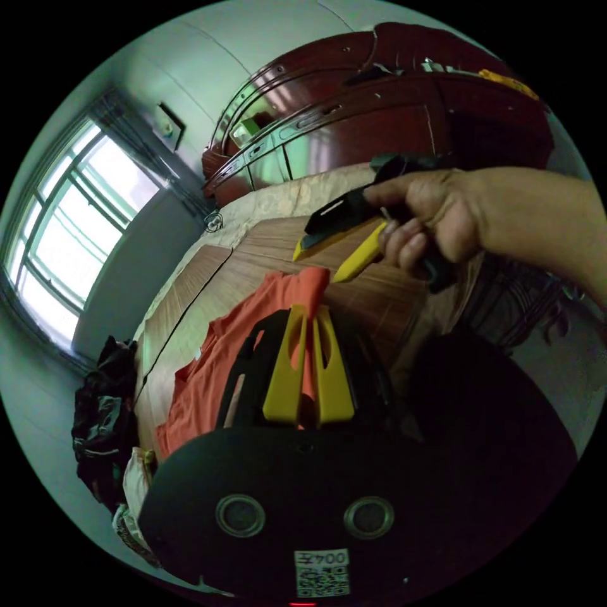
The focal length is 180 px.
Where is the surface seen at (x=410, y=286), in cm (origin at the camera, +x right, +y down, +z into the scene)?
(24.4, -5.4, 36.9)

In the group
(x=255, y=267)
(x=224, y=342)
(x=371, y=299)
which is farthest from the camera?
(x=255, y=267)

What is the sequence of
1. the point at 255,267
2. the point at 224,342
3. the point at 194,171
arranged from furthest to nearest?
the point at 194,171, the point at 255,267, the point at 224,342

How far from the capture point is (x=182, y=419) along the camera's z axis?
0.477 metres

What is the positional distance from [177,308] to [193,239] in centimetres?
201.4

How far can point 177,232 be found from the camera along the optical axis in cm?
219.1

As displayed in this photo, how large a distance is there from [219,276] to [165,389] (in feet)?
2.108

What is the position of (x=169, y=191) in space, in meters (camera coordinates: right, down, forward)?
(-2.080, -1.800, 1.890)

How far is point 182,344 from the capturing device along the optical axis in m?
0.735

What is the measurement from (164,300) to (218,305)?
1.073 m

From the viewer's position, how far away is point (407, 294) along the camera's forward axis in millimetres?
363

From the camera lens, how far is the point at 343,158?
0.659 meters

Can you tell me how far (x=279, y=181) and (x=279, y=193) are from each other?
20.5 cm

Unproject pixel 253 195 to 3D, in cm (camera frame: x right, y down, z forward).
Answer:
(-38.8, -84.6, 113.8)

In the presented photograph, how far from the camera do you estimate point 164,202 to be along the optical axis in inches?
74.38

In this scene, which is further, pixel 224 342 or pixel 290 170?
pixel 290 170

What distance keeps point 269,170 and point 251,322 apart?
1.109 meters

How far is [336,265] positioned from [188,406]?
68.4 centimetres

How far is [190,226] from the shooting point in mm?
2296

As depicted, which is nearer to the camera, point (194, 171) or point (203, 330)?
point (203, 330)

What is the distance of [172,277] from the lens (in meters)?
1.511

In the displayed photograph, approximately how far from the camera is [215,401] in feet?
1.435

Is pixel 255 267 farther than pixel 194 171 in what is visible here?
No
